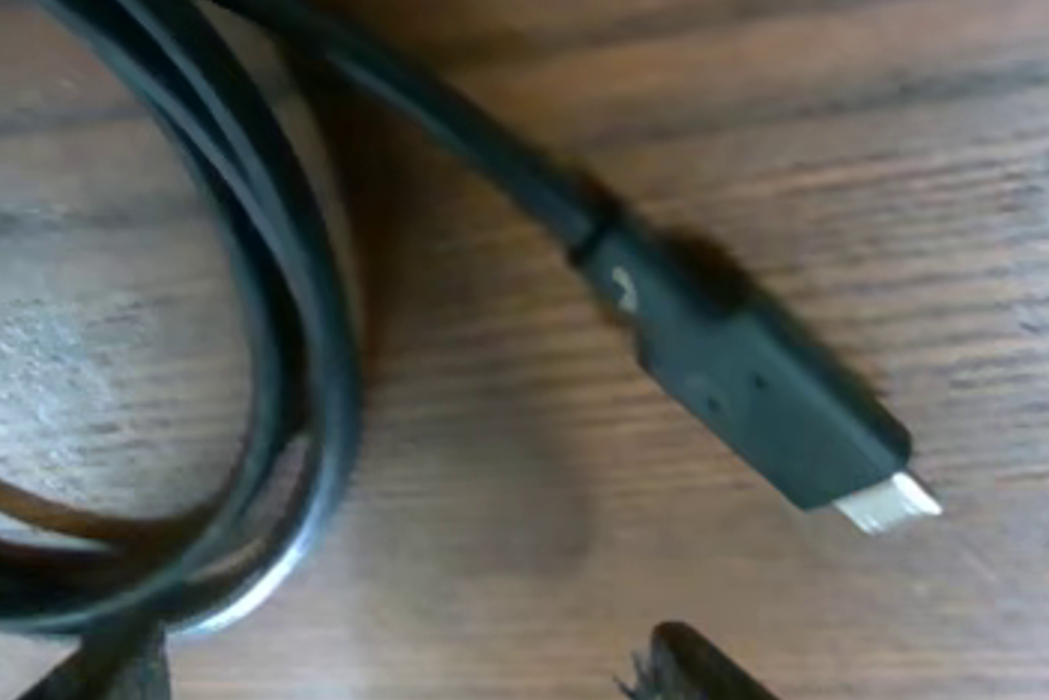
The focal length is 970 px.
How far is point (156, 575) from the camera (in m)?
0.114
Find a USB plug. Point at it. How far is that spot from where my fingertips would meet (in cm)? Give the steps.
Where the fingertips would meet: at (410, 667), depth ≈ 9.5 cm
USB plug: at (730, 354), depth ≈ 8.3 cm
Ahead = object depth - fingertip depth = 8.3 - 9.5 = -1.2 cm
Right of the fingertips ≈ 2.7 cm
Down from the fingertips ≈ -3.1 cm
Distance = sqrt(ahead^2 + right^2 + down^2) = sqrt((-1.2)^2 + 2.7^2 + (-3.1)^2) = 4.3 cm
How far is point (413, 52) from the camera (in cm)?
7.9
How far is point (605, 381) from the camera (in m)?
0.093
